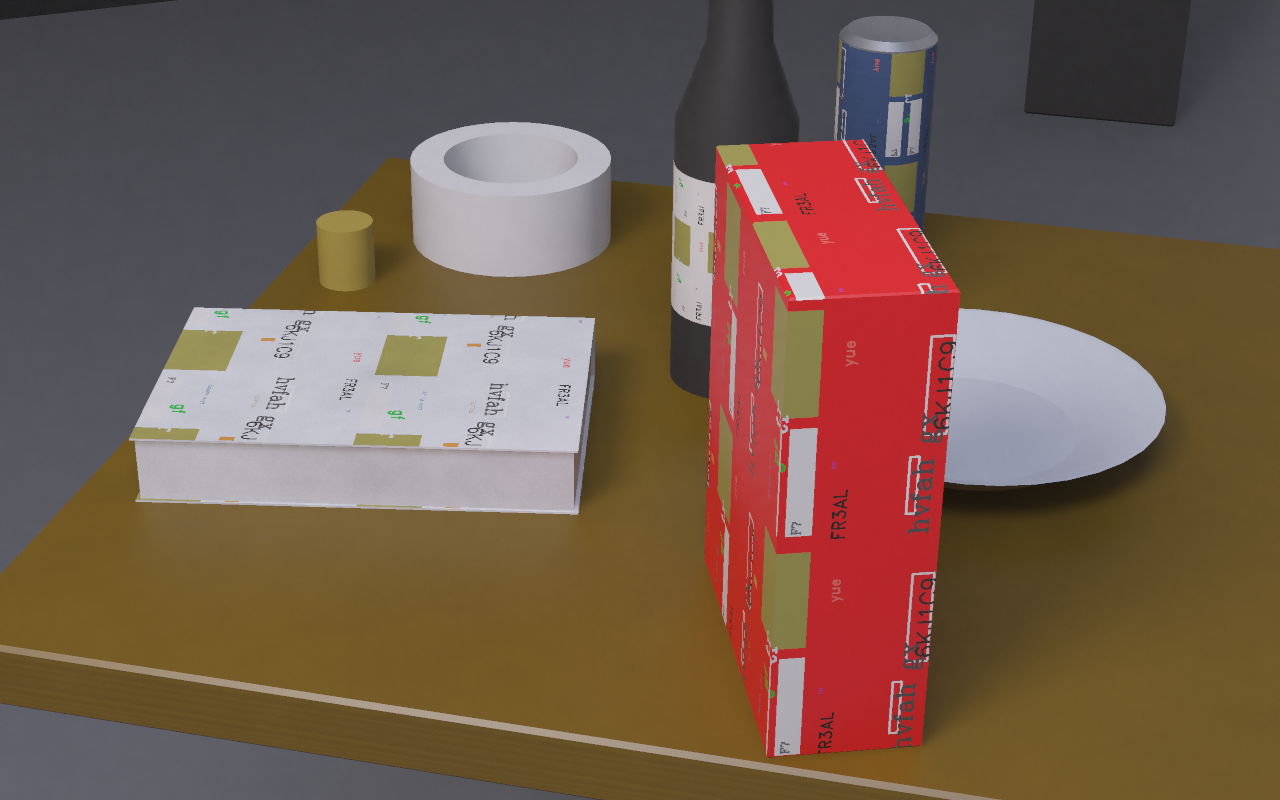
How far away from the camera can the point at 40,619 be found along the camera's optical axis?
93.3cm

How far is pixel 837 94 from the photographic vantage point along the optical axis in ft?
4.011

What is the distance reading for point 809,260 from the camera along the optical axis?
79.2 centimetres

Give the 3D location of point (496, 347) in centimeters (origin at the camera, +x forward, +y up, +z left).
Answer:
(108.9, 2.6, 7.0)

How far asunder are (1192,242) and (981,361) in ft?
0.744

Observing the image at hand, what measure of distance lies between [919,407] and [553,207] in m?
0.473

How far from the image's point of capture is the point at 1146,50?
3373 millimetres

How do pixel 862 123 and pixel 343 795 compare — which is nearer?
pixel 862 123

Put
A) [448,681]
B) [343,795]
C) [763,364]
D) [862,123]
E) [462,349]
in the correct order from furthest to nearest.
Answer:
[343,795] > [862,123] > [462,349] > [448,681] > [763,364]

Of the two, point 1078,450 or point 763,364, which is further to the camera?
point 1078,450

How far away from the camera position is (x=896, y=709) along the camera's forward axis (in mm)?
852

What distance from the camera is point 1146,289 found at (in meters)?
1.235

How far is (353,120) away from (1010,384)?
7.878 ft

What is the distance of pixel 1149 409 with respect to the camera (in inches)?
41.90

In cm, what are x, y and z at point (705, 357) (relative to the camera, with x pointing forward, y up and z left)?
(110.6, 2.1, -3.2)

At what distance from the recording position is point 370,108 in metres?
3.452

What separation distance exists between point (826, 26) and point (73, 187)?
53.00 inches
